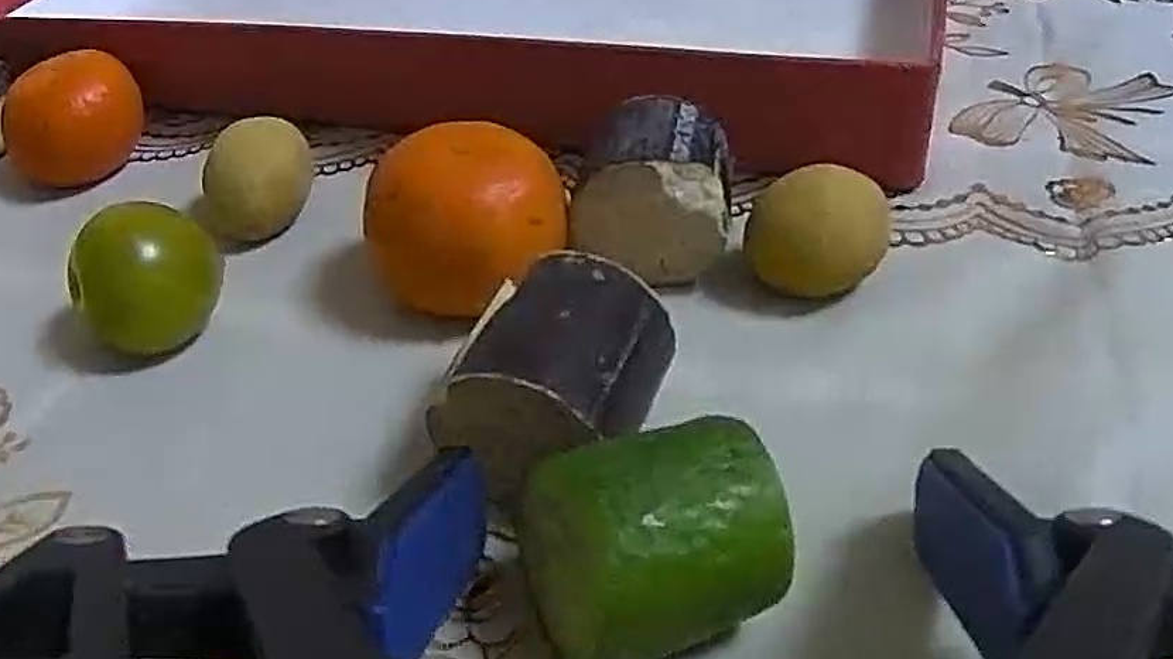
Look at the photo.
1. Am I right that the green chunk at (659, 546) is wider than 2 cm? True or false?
True.
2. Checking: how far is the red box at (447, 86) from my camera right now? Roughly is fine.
In camera coordinates, the red box at (447, 86) has a depth of 27 cm.
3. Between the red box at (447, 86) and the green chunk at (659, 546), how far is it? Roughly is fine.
Measured point to point, the green chunk at (659, 546) and the red box at (447, 86) are 17 cm apart.
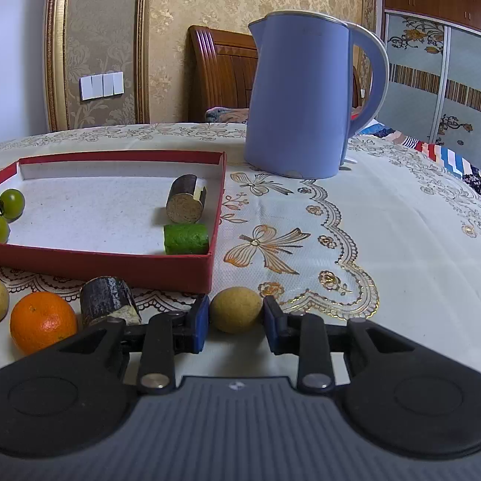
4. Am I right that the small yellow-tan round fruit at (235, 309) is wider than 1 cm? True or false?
True.
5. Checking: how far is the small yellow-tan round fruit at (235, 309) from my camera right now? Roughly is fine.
In camera coordinates, the small yellow-tan round fruit at (235, 309) has a depth of 13 cm.
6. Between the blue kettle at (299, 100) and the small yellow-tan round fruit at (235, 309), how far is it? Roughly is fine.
Measured point to point, the small yellow-tan round fruit at (235, 309) and the blue kettle at (299, 100) are 29 cm apart.
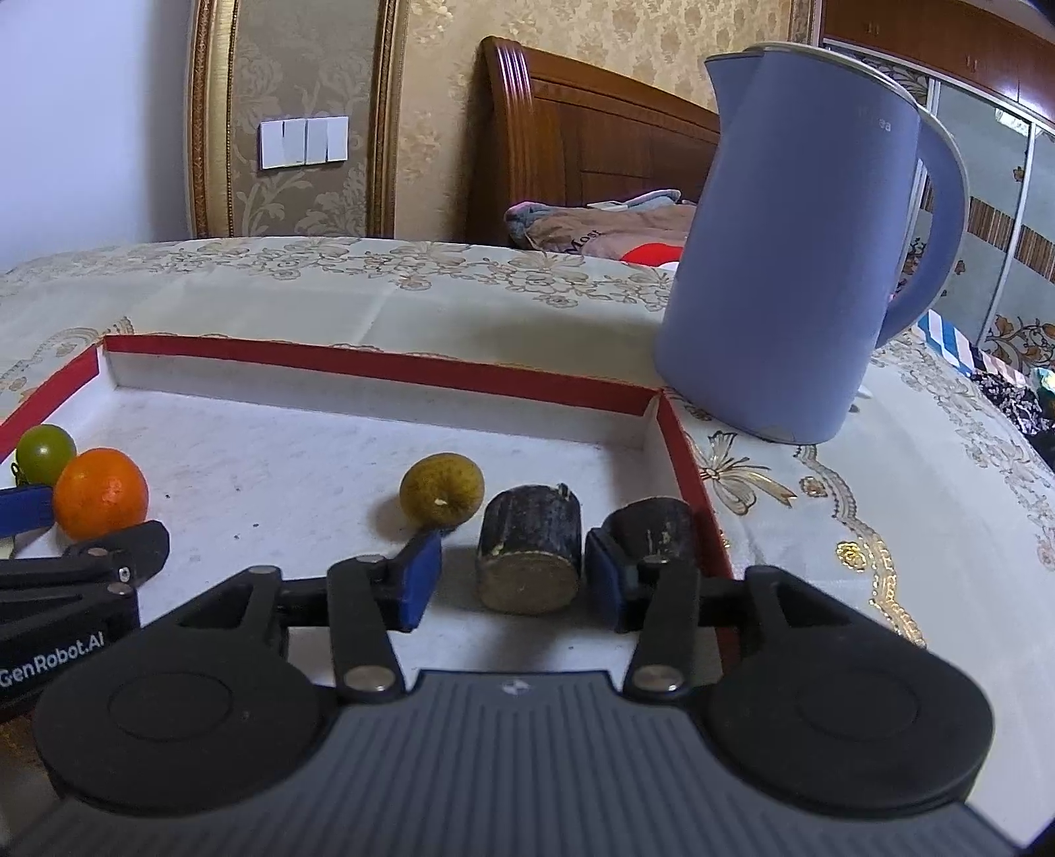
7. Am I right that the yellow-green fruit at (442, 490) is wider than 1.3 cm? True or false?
True.
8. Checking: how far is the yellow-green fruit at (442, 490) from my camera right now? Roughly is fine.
In camera coordinates, the yellow-green fruit at (442, 490) has a depth of 17 cm.
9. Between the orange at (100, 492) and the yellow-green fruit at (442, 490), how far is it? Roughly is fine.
Measured point to point, the yellow-green fruit at (442, 490) and the orange at (100, 492) are 13 cm apart.
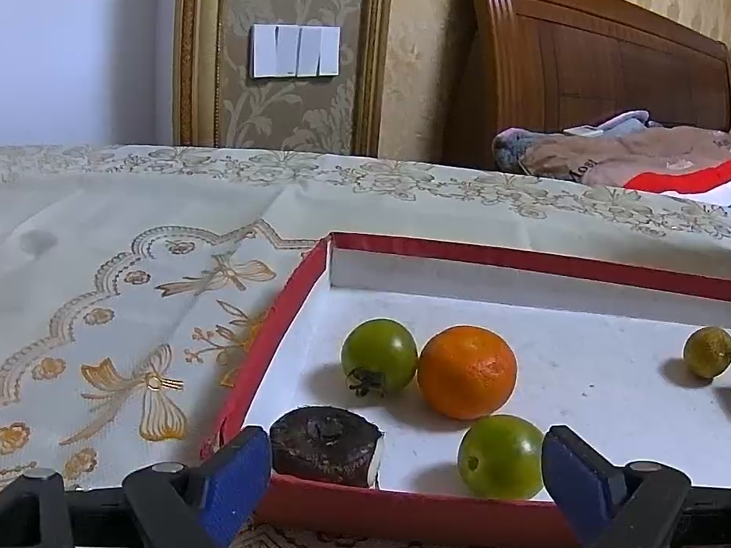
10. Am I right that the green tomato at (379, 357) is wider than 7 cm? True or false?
False.
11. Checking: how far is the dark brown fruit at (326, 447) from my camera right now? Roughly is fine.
In camera coordinates, the dark brown fruit at (326, 447) has a depth of 20 cm.
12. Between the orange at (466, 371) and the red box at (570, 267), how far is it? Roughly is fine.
Measured point to point, the red box at (570, 267) and the orange at (466, 371) are 14 cm apart.
